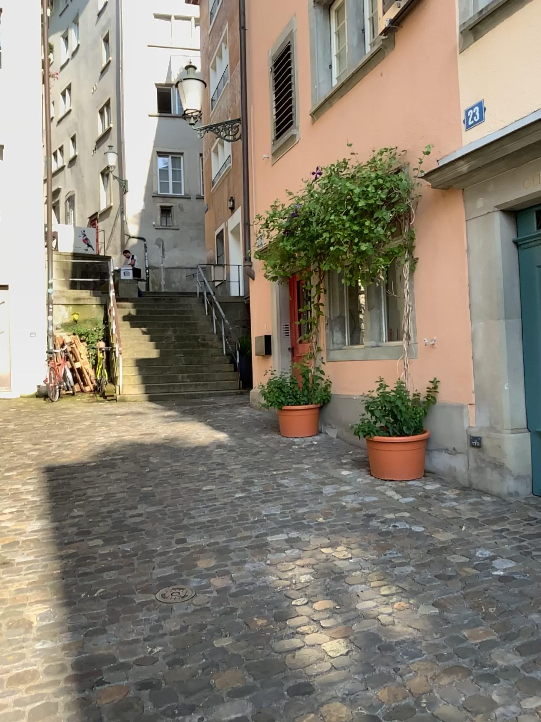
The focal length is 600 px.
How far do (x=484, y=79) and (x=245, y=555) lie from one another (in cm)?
357

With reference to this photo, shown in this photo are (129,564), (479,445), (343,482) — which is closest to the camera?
(129,564)

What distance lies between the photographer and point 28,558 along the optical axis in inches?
135

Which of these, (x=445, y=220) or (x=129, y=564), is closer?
(x=129, y=564)

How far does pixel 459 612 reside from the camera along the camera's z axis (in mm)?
2617

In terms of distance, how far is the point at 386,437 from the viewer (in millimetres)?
4715

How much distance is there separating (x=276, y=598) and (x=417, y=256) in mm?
3129

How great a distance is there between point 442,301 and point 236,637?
3.18 meters

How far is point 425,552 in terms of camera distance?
3289 mm

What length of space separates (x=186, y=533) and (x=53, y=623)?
116cm

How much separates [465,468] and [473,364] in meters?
0.79

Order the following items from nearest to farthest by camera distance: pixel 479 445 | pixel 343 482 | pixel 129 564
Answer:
pixel 129 564 < pixel 479 445 < pixel 343 482

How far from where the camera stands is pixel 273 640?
8.03ft

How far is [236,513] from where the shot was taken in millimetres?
4109

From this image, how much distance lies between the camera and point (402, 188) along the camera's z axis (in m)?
4.87

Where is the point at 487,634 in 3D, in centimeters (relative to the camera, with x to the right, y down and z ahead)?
(87, 111, 244)

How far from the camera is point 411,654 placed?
2312 mm

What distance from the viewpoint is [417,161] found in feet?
15.9

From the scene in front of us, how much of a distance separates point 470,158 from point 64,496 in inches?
152

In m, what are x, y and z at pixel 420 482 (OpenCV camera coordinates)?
(1.16, 0.97, 4.73)

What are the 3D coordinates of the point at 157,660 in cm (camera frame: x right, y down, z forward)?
(-44, 116, 233)
